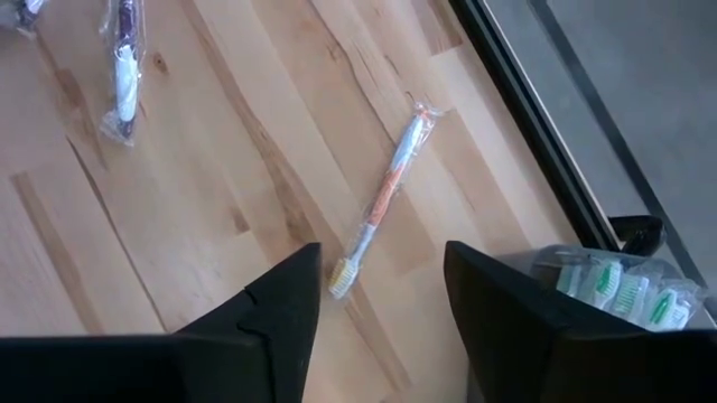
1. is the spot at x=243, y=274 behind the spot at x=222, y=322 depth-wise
yep
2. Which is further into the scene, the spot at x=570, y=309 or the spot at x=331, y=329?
the spot at x=331, y=329
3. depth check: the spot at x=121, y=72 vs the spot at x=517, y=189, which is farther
the spot at x=517, y=189
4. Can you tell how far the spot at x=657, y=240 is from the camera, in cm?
around 33.0 centimetres
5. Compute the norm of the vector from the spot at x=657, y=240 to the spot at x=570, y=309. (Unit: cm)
around 35.3 centimetres
